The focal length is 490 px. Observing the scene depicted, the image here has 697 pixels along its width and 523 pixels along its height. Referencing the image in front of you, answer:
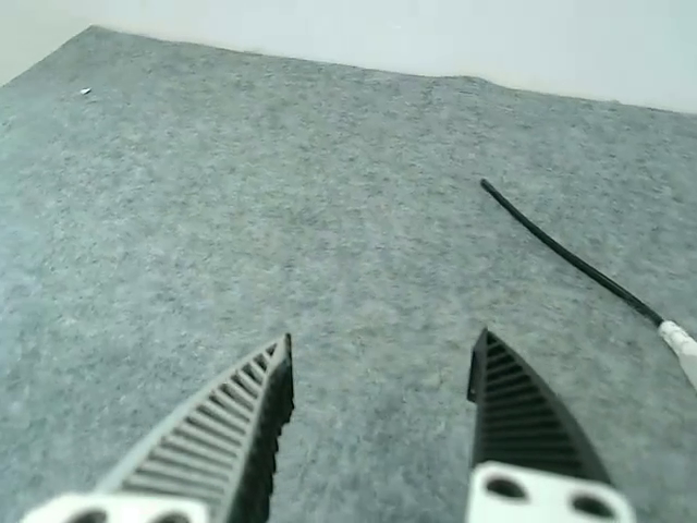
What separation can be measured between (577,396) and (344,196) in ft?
0.554

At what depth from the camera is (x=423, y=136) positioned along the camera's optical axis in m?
0.348

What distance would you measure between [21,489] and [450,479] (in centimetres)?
16.8

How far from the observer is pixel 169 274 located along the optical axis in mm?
265

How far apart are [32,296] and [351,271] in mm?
167

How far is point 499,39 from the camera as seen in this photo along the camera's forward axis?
0.375m

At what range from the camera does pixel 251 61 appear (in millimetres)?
429

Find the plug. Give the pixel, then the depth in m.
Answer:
(682, 347), 0.219 m

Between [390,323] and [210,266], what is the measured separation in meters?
0.103

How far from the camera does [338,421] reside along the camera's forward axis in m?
0.208

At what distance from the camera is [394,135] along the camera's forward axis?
34.9 cm

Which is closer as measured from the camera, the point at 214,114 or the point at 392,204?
the point at 392,204

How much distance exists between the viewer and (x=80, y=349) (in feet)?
0.769

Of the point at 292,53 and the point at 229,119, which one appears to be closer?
the point at 229,119

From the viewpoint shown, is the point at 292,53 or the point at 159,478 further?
the point at 292,53

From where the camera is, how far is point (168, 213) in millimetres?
299

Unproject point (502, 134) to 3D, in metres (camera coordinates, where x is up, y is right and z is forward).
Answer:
(0.091, 0.111, 0.349)

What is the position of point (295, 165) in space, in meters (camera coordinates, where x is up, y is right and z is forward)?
(0.066, -0.034, 0.329)
